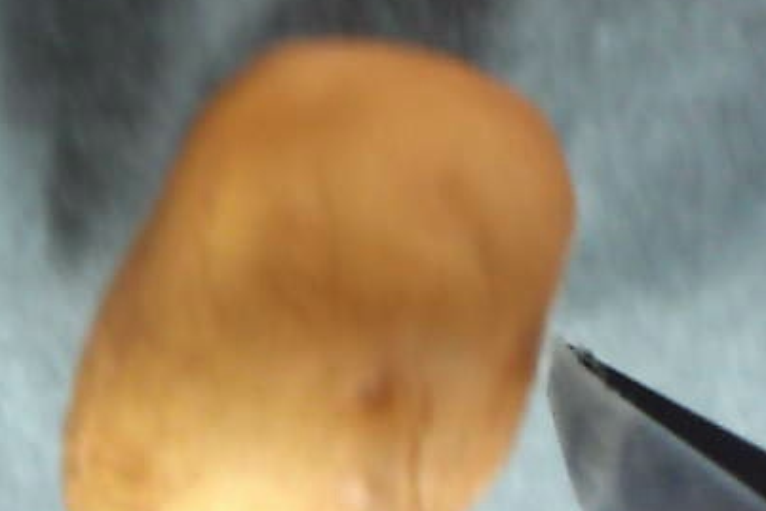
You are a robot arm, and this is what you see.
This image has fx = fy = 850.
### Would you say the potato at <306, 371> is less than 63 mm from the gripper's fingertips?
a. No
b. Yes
b

